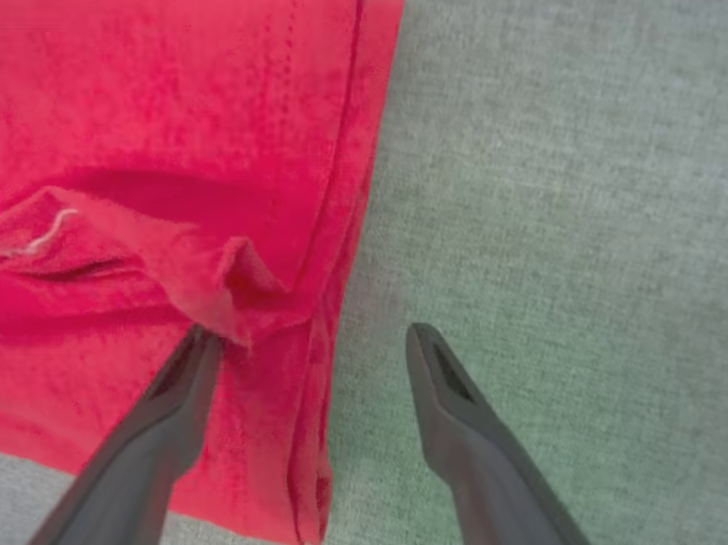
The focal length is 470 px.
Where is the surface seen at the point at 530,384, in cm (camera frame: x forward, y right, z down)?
(11.9, 3.9, 2.7)

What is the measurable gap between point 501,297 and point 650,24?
0.236 ft

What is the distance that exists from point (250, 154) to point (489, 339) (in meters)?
0.071

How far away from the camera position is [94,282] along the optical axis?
0.339 feet

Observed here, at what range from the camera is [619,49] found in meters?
0.113

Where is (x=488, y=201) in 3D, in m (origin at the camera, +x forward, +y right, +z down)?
(0.115, 0.029, -0.017)

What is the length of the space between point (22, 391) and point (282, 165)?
82mm

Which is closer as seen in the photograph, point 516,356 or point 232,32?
point 232,32

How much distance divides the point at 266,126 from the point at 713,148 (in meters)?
0.101

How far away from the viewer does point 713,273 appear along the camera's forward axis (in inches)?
4.56

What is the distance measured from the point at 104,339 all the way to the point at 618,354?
119 mm

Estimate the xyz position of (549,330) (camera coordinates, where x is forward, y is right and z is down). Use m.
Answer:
(0.117, 0.043, 0.014)

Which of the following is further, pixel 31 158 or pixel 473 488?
pixel 31 158

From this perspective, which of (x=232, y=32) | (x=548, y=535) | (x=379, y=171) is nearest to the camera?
(x=548, y=535)

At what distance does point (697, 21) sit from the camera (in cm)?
11.3

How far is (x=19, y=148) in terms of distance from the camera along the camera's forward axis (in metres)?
0.099

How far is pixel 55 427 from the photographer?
108 millimetres

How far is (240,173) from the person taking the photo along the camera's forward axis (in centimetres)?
10.0

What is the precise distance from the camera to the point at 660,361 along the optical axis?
11.7cm

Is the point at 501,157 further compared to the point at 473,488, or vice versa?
the point at 501,157

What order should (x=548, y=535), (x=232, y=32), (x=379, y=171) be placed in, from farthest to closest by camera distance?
(x=379, y=171) → (x=232, y=32) → (x=548, y=535)

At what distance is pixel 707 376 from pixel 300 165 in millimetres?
105

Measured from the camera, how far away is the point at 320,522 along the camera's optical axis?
114mm
